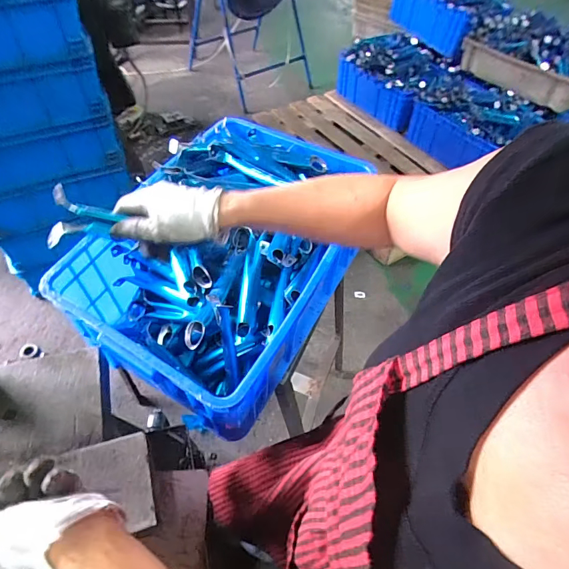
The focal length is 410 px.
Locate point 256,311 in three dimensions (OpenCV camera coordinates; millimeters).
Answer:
(-44, 43, 642)

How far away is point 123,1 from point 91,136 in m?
0.71

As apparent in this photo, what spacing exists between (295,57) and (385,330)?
170.8 centimetres

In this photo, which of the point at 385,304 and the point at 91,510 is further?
the point at 385,304

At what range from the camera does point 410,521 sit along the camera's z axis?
215mm

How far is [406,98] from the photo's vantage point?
1.91 meters

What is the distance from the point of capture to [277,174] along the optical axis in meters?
0.72

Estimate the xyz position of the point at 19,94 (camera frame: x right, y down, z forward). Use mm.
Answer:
(-687, -492, 1052)

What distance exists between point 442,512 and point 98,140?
4.380ft

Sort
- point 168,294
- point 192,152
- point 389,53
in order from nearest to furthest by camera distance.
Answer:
point 168,294
point 192,152
point 389,53

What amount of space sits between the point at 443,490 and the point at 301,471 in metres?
0.33

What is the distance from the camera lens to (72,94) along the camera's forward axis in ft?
3.63

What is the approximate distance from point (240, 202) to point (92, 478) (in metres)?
0.33

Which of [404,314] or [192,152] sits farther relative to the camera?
[404,314]

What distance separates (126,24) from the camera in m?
1.48

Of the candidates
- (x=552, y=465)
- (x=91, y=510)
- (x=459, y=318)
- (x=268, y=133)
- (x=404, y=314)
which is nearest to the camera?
(x=552, y=465)

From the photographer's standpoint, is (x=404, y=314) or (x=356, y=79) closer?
(x=404, y=314)

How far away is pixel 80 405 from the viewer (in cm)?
53.0

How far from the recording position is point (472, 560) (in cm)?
17.1

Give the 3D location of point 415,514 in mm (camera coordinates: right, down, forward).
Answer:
(68, 120, 212)

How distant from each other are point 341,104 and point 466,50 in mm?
610

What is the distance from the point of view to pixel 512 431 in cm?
18.1

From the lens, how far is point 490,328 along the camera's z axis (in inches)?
8.10
